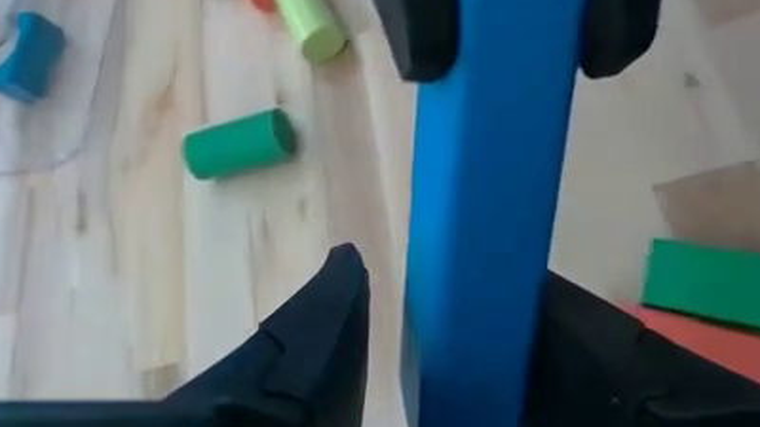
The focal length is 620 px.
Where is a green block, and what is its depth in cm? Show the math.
Location: (741, 289)
Opposite edges: (724, 320), (735, 251)
Size in the image = √((735 - 724)² + (320 - 251)²) = 70 px
Actual size ≈ 3.0 cm
Distance = focal length × actual size / size in the image = 620 × 3.0 / 70 = 26.6 cm
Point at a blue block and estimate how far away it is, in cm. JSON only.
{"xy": [493, 111], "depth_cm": 6.9}
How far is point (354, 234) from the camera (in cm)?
33.8
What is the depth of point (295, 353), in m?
0.068
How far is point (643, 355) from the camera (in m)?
0.067
